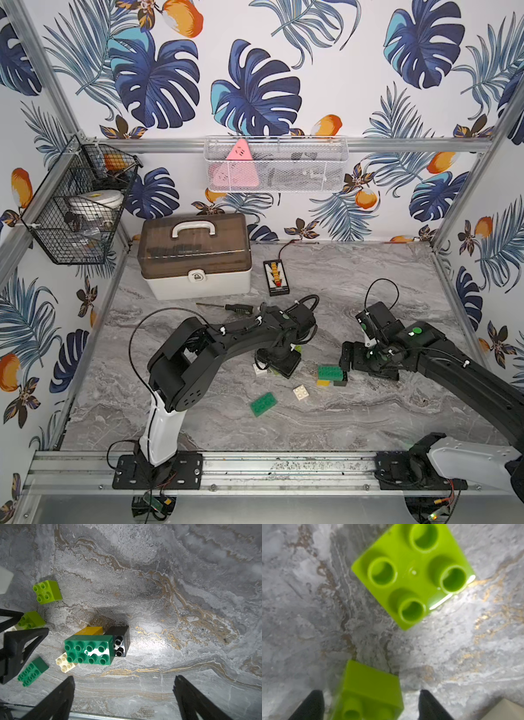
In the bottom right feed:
Break down the path from the hand to the lime brick at 371,682 into its three gripper-frame parts. That's 0.000 m left, 0.019 m up and 0.003 m back.
